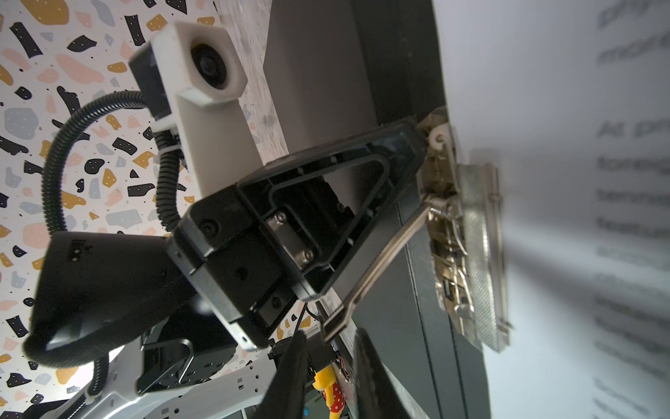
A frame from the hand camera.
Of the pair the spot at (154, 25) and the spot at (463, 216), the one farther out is the spot at (154, 25).
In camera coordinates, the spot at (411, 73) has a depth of 9 centimetres.
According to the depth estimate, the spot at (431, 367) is 15 centimetres from the camera.
